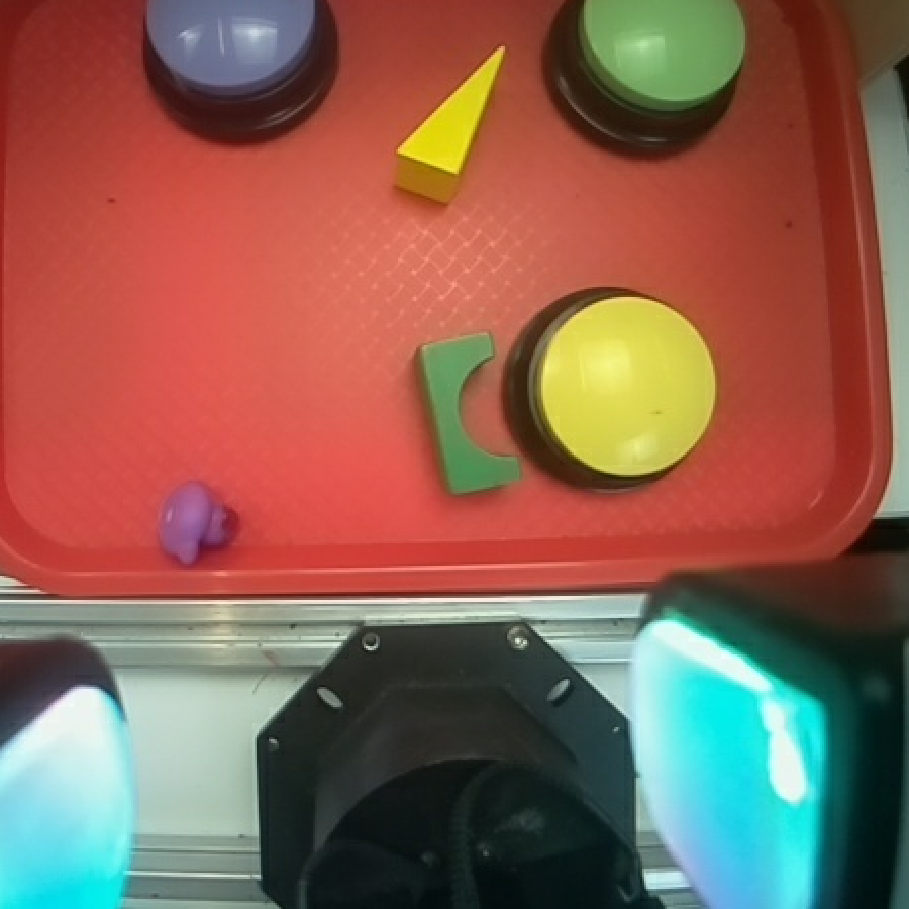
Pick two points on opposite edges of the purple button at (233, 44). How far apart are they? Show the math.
Actual size ≈ 8.0 cm
Edge pixels: (146, 44), (336, 44)
Size in the image = 336 - 146 = 190 px
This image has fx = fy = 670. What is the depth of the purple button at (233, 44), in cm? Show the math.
Distance from the camera = focal length × actual size / size in the image = 670 × 8.0 / 190 = 28.2 cm
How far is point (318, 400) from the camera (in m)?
0.29
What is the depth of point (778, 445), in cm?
29.1
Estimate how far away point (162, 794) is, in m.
0.28
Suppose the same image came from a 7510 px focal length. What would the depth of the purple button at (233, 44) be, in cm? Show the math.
Distance from the camera = focal length × actual size / size in the image = 7510 × 8.0 / 190 = 316.2 cm
